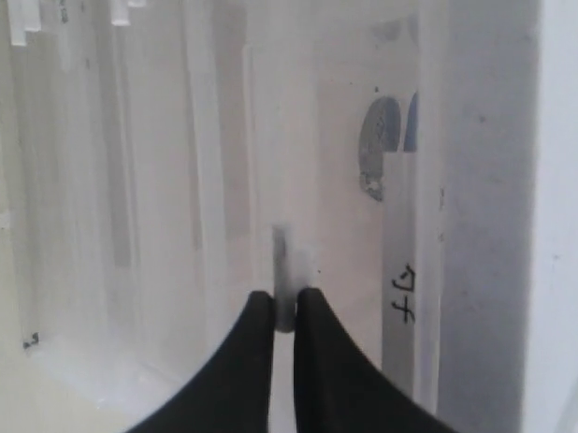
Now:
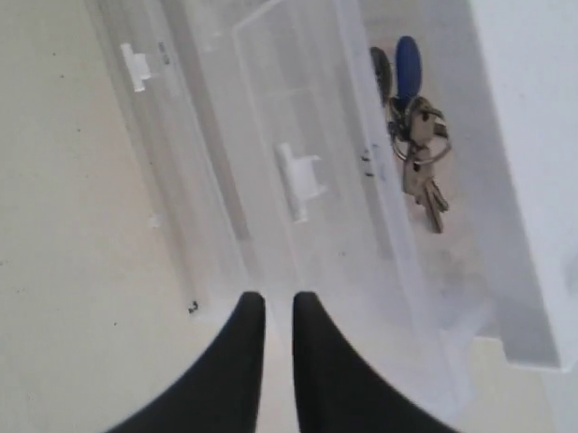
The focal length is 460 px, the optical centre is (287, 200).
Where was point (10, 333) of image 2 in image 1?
out of view
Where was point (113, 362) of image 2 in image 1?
out of view
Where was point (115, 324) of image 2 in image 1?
out of view
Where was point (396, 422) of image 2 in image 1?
on the gripper
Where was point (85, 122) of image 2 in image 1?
out of view
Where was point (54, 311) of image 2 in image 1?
out of view
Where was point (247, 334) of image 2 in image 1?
on the gripper
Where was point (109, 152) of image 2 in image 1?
out of view
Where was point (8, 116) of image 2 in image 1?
out of view
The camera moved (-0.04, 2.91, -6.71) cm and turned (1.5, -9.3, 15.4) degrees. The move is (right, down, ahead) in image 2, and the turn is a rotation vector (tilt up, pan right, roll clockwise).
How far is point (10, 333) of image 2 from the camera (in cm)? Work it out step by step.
Match in image 1: out of view, so can't triangulate
Depth ≈ 24.9 cm
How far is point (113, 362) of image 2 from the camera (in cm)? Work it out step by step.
Match in image 1: out of view, so can't triangulate
Depth ≈ 28.0 cm
